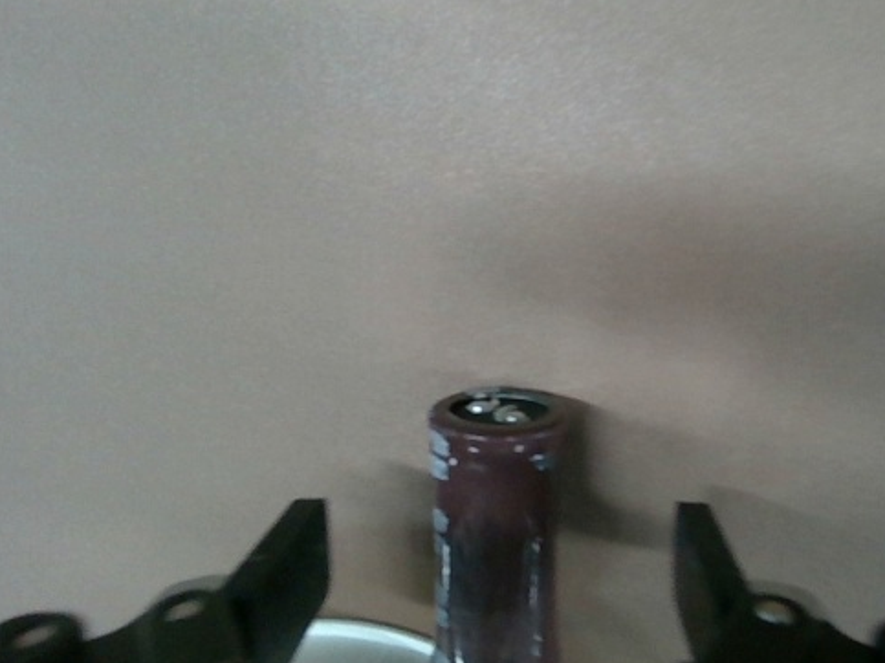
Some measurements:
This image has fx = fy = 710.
Question: Operator question: how far should I jog the arm left/right and up/down to center on the dark maroon electrolytic capacitor at (491, 458)?
A) left: 0.0 inches; up: 1.1 inches
B) left: 0.0 inches; down: 1.1 inches
Answer: A

Question: Need depth of the dark maroon electrolytic capacitor at (491, 458) from the camera.
A) 10.1 inches
B) 5.6 inches
Answer: B

